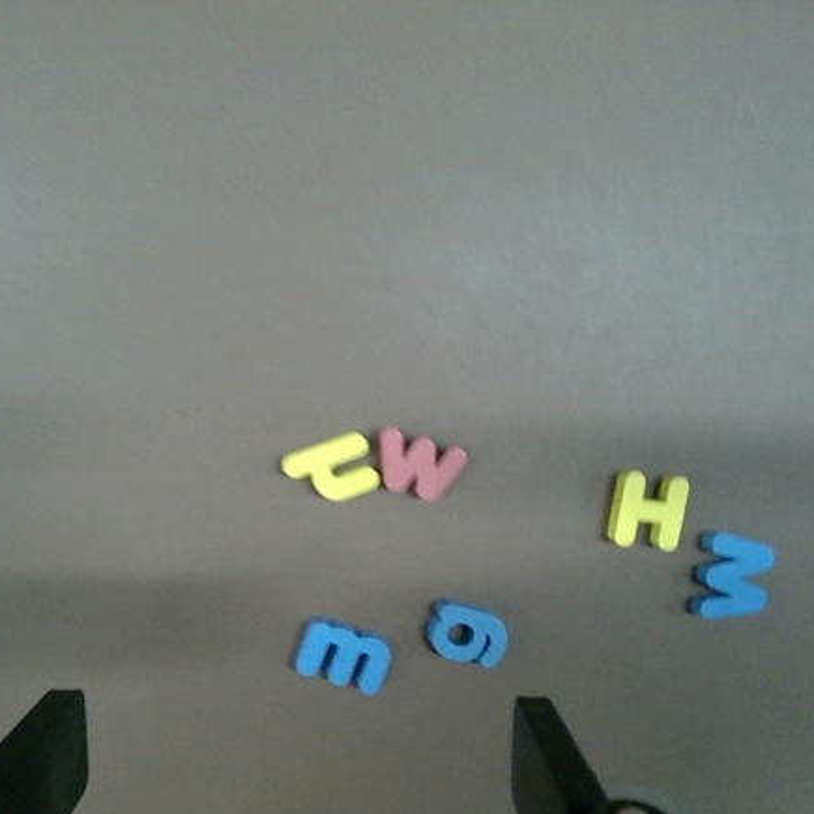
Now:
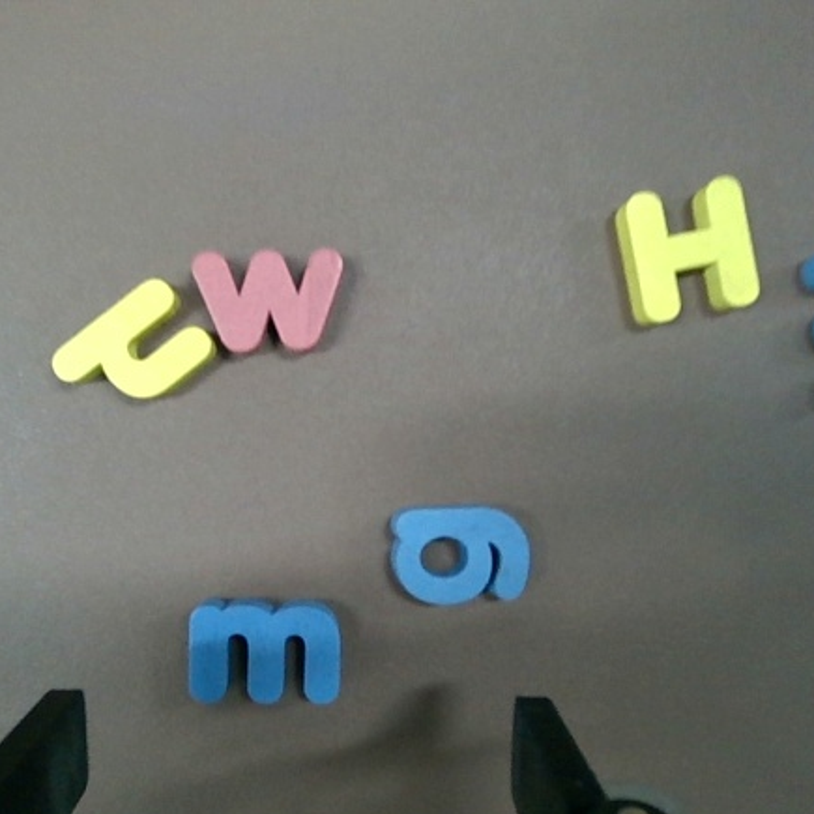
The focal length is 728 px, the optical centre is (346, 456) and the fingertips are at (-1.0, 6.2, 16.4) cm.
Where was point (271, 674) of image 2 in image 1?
[344, 669]
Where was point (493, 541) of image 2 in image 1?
[489, 634]
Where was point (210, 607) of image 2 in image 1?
[324, 624]
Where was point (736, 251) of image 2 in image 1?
[673, 520]
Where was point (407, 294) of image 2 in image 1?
[492, 486]
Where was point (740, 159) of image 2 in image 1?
[693, 470]
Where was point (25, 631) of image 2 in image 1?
[217, 604]
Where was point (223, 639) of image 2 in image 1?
[325, 643]
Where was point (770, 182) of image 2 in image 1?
[704, 485]
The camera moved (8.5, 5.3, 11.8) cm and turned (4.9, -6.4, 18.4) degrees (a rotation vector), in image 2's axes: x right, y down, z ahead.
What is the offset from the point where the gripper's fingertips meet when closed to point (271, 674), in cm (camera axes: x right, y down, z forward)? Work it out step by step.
Same point in image 1: (344, 669)
Lens distortion: small
With the camera's turn undone = (344, 669) rotated by (-4.9, 6.4, -18.4) degrees = (506, 716)
Shift in x = 506 − 271 = 235 px
Pixels from centre = 506 − 346 = 160 px
Depth = (focal length × move right − pixels from centre × move ahead) ÷ shift = (728 × 8.5 − 160 × 11.8) ÷ 235 = (6188 − 1888) ÷ 235 = 4300 ÷ 235 = 18.3 cm
Right of the camera = (x − centre x) × depth ÷ focal length = (271 − 346) × 18.3 ÷ 728 = -1.9 cm
Down from the camera = (y − centre y) × depth ÷ focal length = (674 − 456) × 18.3 ÷ 728 = 5.5 cm
Offset = (right, down, depth) − fingertips = (-1.9, 5.5, 18.3) − (-1.0, 6.2, 16.4) = (-0.9, -0.7, 1.9) cm
Would the fingertips close on that exact spot? no
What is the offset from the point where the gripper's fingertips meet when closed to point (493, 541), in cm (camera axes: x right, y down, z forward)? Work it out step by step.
Same point in image 1: (489, 634)
Lens distortion: small
With the camera's turn undone = (489, 634) rotated by (-4.9, 6.4, -18.4) degrees = (641, 636)
Shift in x = 641 − 493 = 148 px
Pixels from centre = 641 − 346 = 295 px
Depth = (focal length × move right − pixels from centre × move ahead) ÷ shift = (728 × 8.5 − 295 × 11.8) ÷ 148 = (6188 − 3481) ÷ 148 = 2707 ÷ 148 = 18.3 cm
Right of the camera = (x − centre x) × depth ÷ focal length = (493 − 346) × 18.3 ÷ 728 = 3.7 cm
Down from the camera = (y − centre y) × depth ÷ focal length = (541 − 456) × 18.3 ÷ 728 = 2.1 cm
Offset = (right, down, depth) − fingertips = (3.7, 2.1, 18.3) − (-1.0, 6.2, 16.4) = (4.7, -4.1, 1.9) cm
Would the fingertips close on that exact spot? no
